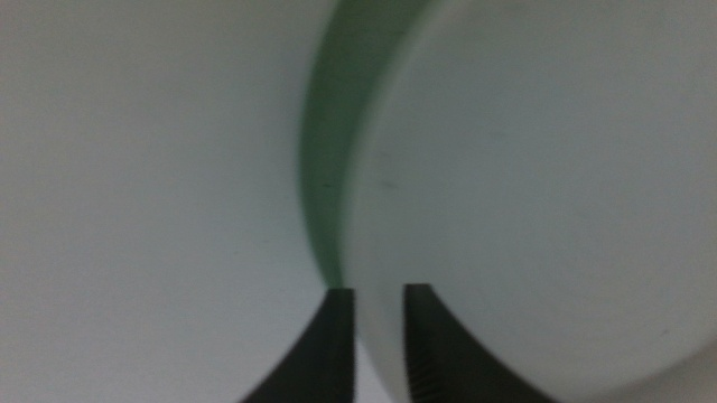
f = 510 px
Not the pixel distance, the real one: how far is the surface at [649, 211] from the surface at [30, 382]?
Approx. 0.229 metres.
How far from the camera would you say the surface at [583, 279] is?
Approx. 0.193 metres.
Tell me which of the surface at [164, 71] and the surface at [649, 211] sits nearer to the lens.
The surface at [164, 71].
